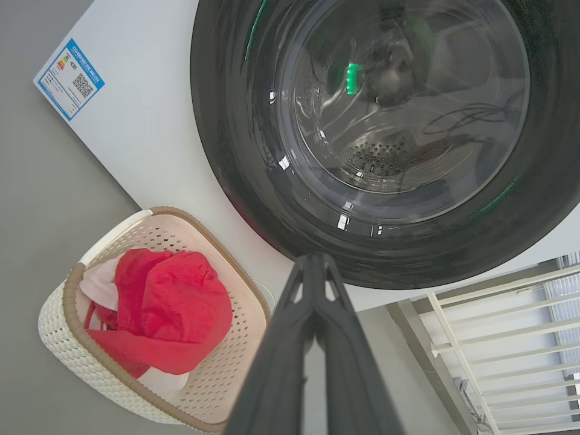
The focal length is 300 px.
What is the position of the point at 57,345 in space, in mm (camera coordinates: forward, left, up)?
(318, 236, -131)

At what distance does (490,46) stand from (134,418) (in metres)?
0.616

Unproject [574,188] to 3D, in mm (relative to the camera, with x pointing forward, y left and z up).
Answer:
(275, -302, 31)

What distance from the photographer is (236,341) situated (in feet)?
1.643

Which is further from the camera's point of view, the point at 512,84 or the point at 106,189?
the point at 106,189

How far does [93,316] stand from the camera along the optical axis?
15.99 inches

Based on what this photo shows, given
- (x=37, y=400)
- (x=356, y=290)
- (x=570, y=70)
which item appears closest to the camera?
(x=570, y=70)

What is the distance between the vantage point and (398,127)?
34.8cm

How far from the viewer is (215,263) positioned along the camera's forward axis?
0.484 metres

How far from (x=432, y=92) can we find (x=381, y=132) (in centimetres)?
7.3

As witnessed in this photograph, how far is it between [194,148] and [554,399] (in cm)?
197.4

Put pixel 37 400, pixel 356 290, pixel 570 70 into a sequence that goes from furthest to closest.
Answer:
pixel 356 290, pixel 37 400, pixel 570 70

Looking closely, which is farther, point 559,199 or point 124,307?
point 124,307

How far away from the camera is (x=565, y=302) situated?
115.7 centimetres

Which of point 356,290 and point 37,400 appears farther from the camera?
point 356,290

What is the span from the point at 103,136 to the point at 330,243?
1.213 feet

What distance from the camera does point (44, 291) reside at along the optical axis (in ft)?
1.279

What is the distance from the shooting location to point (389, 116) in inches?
13.56

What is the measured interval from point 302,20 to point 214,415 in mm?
493

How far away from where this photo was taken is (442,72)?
30.1cm

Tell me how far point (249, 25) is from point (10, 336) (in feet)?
1.403

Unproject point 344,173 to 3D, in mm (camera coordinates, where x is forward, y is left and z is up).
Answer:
(396, -74, 60)

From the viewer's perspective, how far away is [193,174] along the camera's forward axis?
44.6 centimetres
